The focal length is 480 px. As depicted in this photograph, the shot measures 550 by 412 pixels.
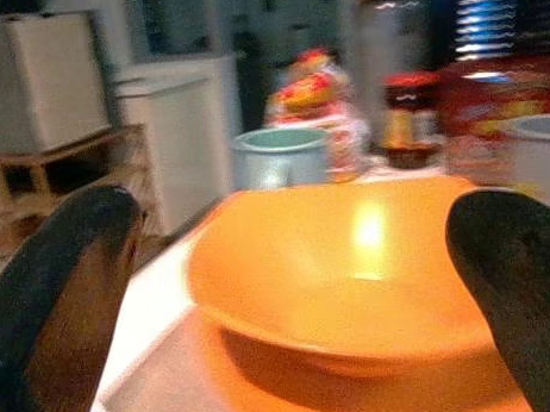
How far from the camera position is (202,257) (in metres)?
0.27

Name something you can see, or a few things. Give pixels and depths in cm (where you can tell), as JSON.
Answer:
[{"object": "pale green mug", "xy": [282, 155], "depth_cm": 39.1}, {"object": "orange bowl", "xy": [350, 267], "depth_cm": 30.8}, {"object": "orange plate", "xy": [377, 398]}]

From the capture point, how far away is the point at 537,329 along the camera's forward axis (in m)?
0.08

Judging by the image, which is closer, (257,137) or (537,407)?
(537,407)

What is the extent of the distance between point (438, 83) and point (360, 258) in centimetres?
27.1

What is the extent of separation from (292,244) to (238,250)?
0.125 feet

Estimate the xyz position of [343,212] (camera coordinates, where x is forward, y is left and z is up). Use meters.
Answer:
(0.323, -0.045, -0.004)

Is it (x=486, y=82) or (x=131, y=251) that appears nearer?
(x=131, y=251)

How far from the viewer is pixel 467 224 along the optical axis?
0.10 meters

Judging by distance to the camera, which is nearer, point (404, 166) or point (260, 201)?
point (260, 201)

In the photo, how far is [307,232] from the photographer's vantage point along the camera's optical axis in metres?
0.32

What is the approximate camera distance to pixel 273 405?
21.8cm

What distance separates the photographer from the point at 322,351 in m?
0.19

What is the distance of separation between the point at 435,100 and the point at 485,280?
0.47 meters

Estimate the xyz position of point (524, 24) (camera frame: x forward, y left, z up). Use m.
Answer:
(0.592, -0.308, 0.225)

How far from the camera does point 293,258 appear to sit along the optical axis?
0.31 metres

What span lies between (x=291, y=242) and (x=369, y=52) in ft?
1.19

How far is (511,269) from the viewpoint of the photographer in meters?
0.08
